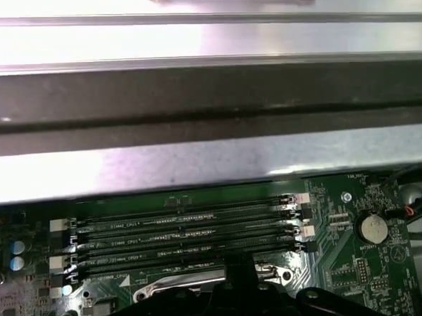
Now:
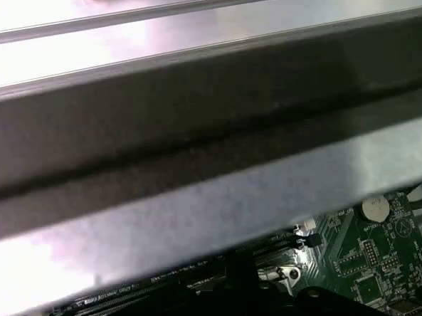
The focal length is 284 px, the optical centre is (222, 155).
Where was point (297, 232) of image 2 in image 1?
[297, 237]
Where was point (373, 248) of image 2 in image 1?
[366, 267]
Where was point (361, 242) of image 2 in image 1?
[355, 259]
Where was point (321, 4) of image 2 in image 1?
[356, 34]
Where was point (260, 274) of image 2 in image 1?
[257, 269]
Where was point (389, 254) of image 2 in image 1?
[380, 276]
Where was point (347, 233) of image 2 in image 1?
[343, 248]
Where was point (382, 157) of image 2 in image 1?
[354, 147]
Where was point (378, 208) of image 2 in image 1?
[377, 231]
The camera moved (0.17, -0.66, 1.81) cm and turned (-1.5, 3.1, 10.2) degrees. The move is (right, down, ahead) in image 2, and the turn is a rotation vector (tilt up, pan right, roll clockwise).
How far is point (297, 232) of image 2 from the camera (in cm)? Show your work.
Same point in image 1: (297, 237)
Lens distortion: small
Without the rotation = (297, 237) rotated by (1.5, -3.1, -10.2) degrees = (293, 215)
Disparity in y = 215 - 232 = -17 px
Pixels from centre = 215 - 155 = 60 px
Depth = (focal length · move down - pixels from centre · move ahead) / disparity = (284 · (-0.66) - 60 · 1.81) / (-17) = (-187.44 - 108.6) / (-17) = -296.04 / (-17) = 17.4 cm
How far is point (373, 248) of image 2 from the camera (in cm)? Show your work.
Same point in image 1: (366, 267)
Lens distortion: small
Without the rotation = (366, 267) rotated by (1.5, -3.1, -10.2) degrees = (362, 231)
Disparity in y = 231 - 248 = -17 px
Pixels from centre = 231 - 155 = 76 px
Depth = (focal length · move down - pixels from centre · move ahead) / disparity = (284 · (-0.66) - 76 · 1.81) / (-17) = (-187.44 - 137.56) / (-17) = -325 / (-17) = 19.1 cm
